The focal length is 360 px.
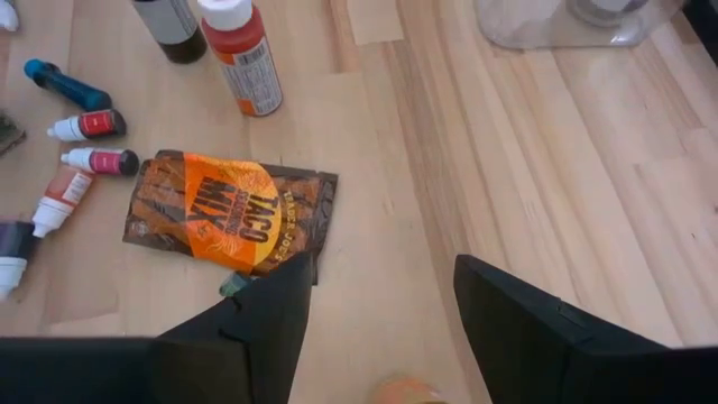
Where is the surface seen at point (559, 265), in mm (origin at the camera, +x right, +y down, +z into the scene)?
(137, 41, 244)

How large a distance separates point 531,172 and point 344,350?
182 mm

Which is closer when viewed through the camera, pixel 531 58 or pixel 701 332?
pixel 701 332

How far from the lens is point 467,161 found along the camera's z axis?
10.58 inches

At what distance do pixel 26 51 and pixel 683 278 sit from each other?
51.9 cm

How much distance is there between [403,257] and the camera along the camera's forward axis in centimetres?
24.4

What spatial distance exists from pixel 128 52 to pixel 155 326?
0.219 meters

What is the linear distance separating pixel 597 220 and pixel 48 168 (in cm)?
39.3

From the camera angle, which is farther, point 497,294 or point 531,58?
point 531,58

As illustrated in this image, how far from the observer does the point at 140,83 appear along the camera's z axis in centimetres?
28.4

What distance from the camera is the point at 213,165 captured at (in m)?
0.249

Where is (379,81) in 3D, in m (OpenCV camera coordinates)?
(0.019, -0.098, 0.290)

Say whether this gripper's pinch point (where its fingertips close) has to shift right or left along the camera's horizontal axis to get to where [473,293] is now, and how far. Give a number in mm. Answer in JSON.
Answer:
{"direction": "right", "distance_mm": 19}

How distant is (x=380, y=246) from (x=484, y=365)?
0.526 ft

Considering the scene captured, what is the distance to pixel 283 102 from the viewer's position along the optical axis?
28.2 cm

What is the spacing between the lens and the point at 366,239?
24.7cm

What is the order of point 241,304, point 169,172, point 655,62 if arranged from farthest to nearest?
point 655,62 → point 169,172 → point 241,304

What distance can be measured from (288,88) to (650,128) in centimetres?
28.4

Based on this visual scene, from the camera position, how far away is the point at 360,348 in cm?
22.5

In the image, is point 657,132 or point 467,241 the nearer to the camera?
point 467,241

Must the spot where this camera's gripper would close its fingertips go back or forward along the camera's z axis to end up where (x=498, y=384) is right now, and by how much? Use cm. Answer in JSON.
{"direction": "back", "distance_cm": 2.9}

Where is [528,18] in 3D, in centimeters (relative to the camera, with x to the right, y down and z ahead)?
(13.9, -14.9, 29.1)

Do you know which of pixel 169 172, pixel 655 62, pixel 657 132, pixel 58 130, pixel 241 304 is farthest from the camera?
pixel 655 62

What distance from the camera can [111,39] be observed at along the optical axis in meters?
0.297

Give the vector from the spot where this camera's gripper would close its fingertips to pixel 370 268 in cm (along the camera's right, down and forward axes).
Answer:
(-0.1, 2.4, 13.2)

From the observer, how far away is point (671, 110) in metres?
0.287

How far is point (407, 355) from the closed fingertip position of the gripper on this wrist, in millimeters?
139
